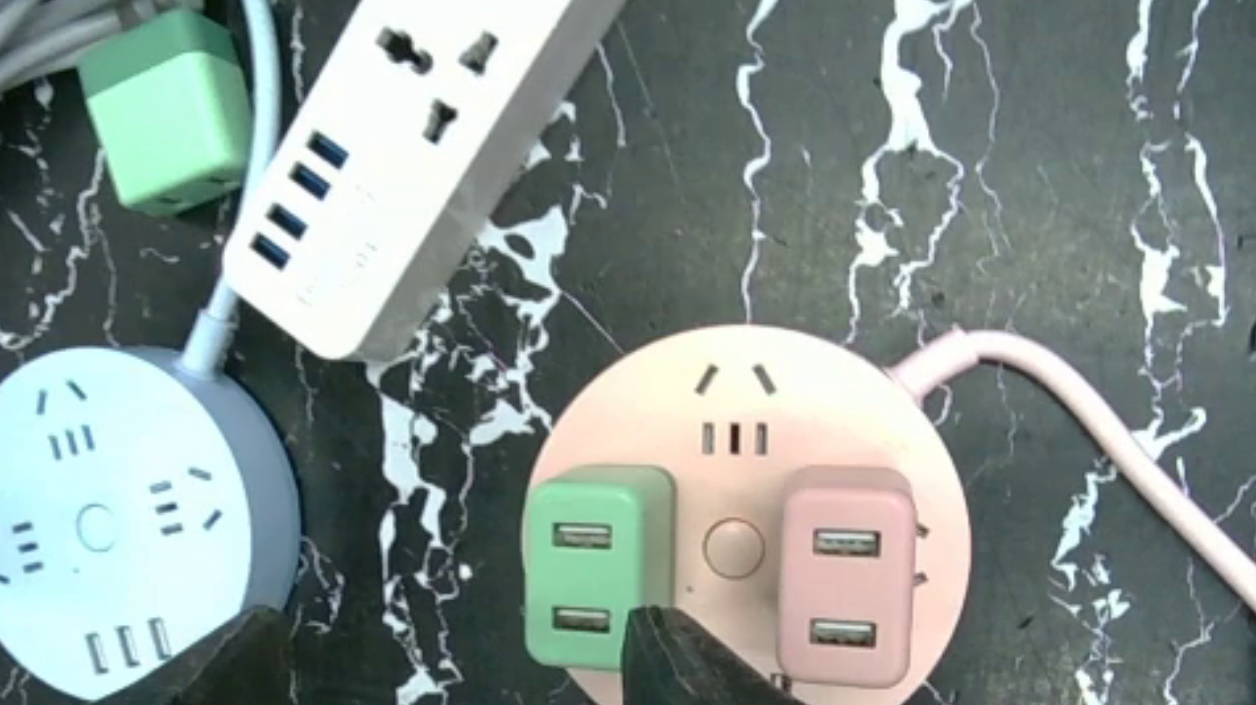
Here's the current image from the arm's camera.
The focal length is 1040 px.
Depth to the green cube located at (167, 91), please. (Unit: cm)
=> 28.7 centimeters
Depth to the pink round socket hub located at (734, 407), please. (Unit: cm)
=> 24.8 centimeters
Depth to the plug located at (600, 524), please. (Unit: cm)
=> 21.5 centimeters
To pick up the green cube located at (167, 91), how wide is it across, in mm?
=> 45 millimeters
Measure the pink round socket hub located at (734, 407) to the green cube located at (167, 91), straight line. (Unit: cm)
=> 18.0 centimeters
